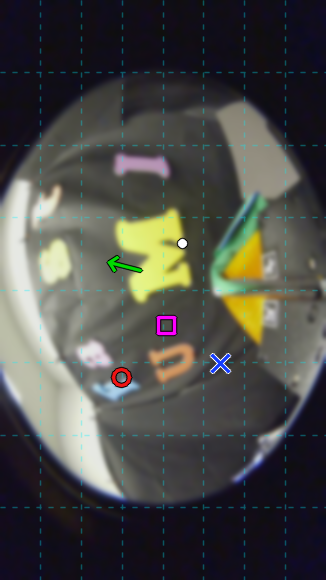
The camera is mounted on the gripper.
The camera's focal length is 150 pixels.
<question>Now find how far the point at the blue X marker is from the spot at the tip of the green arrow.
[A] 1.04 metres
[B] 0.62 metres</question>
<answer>A</answer>
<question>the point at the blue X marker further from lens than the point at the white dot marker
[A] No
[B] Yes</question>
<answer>B</answer>
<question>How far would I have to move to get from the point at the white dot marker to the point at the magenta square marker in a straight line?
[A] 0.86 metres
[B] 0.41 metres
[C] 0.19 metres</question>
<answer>B</answer>
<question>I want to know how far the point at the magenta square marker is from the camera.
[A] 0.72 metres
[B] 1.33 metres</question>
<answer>A</answer>
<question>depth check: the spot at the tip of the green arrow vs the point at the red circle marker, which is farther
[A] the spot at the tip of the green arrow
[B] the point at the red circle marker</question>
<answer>B</answer>
